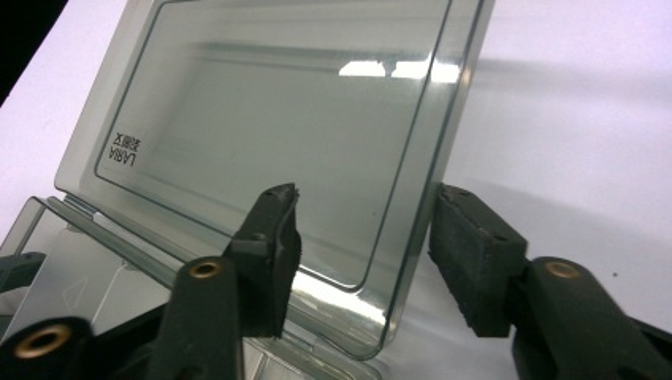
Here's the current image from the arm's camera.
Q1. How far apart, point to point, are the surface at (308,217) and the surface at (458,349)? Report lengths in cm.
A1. 7.2 cm

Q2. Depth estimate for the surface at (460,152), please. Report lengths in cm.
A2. 13.2 cm

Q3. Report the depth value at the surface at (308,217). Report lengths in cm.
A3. 14.0 cm

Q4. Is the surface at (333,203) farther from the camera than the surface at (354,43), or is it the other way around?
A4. the surface at (354,43)

